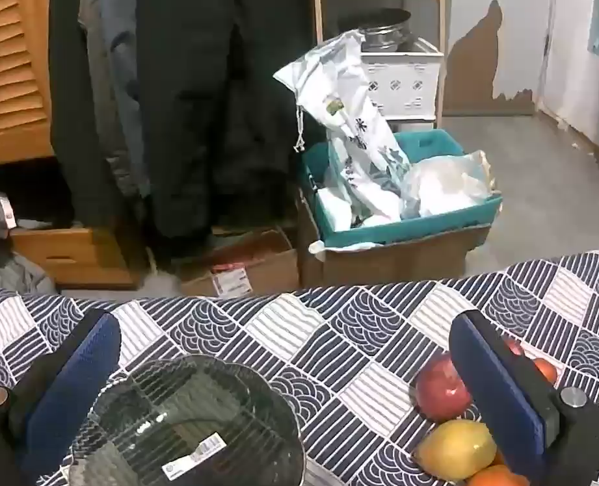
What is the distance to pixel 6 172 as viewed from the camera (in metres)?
0.848

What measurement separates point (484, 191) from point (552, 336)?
31.7 centimetres

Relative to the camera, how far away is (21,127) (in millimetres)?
656

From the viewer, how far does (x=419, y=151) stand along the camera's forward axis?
86.2 centimetres

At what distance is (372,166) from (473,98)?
4.436 ft

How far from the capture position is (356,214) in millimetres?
730

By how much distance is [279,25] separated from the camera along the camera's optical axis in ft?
2.022

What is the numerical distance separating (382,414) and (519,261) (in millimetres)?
871

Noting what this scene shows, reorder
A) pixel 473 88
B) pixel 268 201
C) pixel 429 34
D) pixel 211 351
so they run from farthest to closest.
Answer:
pixel 473 88 → pixel 429 34 → pixel 268 201 → pixel 211 351

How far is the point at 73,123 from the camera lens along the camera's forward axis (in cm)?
59.5

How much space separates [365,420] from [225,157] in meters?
0.538

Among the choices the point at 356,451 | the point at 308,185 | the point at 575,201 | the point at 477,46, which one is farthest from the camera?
the point at 477,46

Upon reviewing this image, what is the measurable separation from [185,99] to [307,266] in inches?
16.64

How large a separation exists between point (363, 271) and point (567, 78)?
5.341 ft

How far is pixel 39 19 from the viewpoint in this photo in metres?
0.518

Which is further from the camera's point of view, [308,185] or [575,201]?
[575,201]

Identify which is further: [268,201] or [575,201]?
[575,201]

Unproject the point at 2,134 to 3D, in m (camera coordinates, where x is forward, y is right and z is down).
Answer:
(0.659, -0.637, -0.213)

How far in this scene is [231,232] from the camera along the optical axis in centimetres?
96.7

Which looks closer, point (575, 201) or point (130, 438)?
point (130, 438)

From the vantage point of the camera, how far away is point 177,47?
20.68 inches

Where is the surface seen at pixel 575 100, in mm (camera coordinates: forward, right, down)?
(1491, 1341, -635)

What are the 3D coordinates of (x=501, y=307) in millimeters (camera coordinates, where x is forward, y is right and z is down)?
(488, 272, 94)
